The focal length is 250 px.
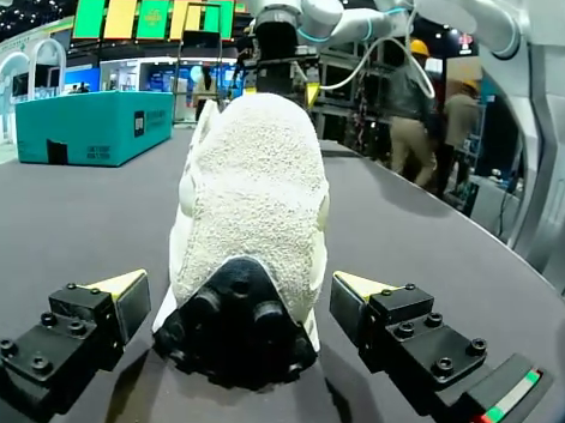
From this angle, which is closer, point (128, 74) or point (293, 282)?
point (293, 282)

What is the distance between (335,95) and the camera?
7.634 ft

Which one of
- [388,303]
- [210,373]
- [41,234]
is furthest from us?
[41,234]

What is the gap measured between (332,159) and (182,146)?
395 millimetres

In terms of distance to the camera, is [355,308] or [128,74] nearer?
[355,308]

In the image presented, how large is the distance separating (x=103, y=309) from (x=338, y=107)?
2.580 m

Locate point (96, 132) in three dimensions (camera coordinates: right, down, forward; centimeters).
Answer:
(-33.1, -13.6, 34.9)

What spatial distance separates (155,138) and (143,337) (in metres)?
0.563

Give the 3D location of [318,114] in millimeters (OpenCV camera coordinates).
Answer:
(378, -962, 2404)

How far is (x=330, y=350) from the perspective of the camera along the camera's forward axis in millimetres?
132

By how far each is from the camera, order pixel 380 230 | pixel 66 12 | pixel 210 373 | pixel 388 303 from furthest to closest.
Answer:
pixel 66 12, pixel 380 230, pixel 210 373, pixel 388 303

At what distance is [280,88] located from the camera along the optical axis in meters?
0.403

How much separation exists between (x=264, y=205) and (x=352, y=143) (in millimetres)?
2736

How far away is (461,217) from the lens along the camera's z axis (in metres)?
0.372

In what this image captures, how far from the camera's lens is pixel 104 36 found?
10.770 feet

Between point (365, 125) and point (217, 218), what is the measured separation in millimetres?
2727

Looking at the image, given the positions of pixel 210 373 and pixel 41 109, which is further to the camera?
pixel 41 109

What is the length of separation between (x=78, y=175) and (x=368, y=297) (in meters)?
0.446

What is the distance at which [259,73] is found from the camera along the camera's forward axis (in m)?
0.399

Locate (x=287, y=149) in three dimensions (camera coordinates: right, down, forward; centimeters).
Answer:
(0.2, -2.1, 8.5)

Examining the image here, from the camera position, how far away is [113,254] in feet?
0.576

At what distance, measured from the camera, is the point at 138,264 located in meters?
0.174

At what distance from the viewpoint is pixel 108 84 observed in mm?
3745
